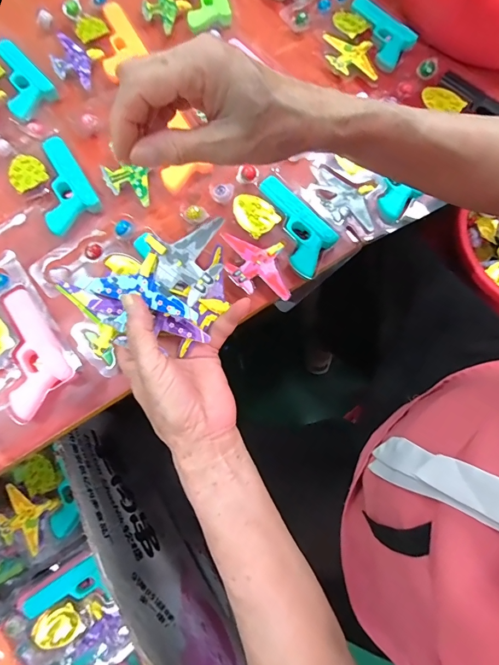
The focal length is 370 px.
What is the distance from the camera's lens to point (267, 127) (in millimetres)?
225

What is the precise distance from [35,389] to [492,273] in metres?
0.695

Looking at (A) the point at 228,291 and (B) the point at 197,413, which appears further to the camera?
(A) the point at 228,291

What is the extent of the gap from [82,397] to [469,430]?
0.347 meters

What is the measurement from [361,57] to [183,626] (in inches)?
30.84

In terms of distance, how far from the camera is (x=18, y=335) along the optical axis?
35.4 cm

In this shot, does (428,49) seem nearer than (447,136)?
No

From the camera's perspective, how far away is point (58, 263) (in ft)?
1.221

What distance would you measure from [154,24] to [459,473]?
0.632 meters

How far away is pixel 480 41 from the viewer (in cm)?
46.6

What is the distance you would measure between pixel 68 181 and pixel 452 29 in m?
0.511

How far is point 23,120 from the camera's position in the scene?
427 mm

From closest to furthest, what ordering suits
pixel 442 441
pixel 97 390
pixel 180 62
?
pixel 180 62
pixel 442 441
pixel 97 390

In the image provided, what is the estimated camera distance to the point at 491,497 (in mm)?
224

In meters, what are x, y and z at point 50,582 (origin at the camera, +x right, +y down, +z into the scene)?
(-0.259, 0.325, 0.485)

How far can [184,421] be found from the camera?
0.866 feet

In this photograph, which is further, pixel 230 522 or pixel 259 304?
pixel 259 304

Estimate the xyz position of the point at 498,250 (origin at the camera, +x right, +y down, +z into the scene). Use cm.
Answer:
(43.9, -14.5, 65.1)

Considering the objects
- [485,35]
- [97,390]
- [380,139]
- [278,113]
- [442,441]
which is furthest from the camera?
[485,35]

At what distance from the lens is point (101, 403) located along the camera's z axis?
14.20 inches

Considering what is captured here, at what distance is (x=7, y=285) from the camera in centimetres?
36.5

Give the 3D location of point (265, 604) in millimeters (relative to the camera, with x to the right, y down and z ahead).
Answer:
(11, 192, 265)

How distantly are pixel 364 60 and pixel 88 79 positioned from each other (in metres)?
0.354
